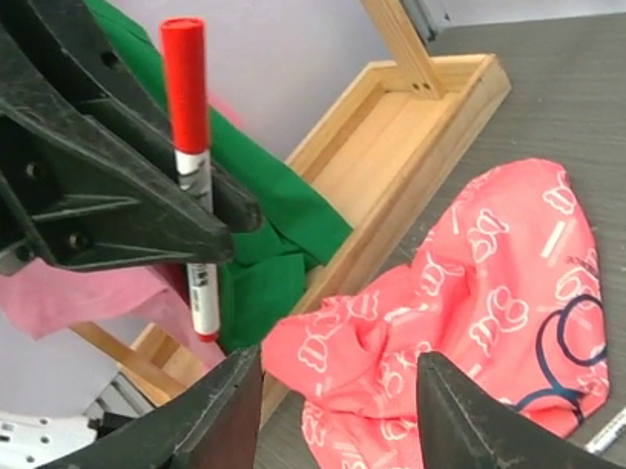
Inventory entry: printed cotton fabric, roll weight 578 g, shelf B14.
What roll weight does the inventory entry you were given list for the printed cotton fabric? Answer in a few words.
578 g
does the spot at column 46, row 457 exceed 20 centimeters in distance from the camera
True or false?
True.
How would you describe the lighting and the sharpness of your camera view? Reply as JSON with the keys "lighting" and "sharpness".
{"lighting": "bright enough to see the scene clearly", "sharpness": "somewhat soft, with limited fine detail"}
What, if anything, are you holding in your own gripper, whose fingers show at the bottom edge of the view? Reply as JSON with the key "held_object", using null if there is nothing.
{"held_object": null}
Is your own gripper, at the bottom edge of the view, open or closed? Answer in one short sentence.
My gripper is open, with a gap between its two fingers.
